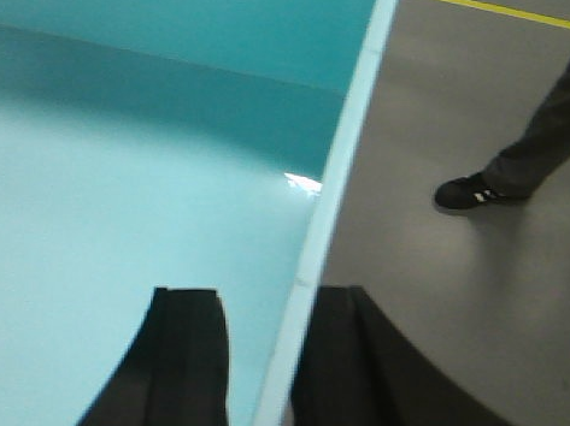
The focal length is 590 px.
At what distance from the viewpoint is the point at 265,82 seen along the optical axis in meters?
0.228

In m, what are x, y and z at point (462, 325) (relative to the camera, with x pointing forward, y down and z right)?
(1.346, 0.242, 0.383)

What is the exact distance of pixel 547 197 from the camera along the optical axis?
1.573m

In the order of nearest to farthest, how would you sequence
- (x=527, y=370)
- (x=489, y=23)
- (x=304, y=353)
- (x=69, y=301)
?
(x=304, y=353), (x=69, y=301), (x=527, y=370), (x=489, y=23)

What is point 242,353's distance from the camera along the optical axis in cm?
22.0

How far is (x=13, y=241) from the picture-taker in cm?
20.6

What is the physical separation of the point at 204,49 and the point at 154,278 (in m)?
0.088

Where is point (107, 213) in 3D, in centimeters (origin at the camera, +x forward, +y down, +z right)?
(21.0, 0.0, -6.3)

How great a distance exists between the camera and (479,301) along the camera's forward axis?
54.57 inches

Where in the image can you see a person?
[569, 101]

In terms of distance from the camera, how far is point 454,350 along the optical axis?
1310 millimetres

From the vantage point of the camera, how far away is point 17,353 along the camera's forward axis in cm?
20.2

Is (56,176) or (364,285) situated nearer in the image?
(56,176)

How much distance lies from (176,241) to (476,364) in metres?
1.207

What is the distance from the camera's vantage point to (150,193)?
8.42 inches

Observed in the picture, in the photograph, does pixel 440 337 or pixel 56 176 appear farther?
pixel 440 337

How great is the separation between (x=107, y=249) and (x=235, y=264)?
0.149 ft

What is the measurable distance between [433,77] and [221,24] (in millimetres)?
1746
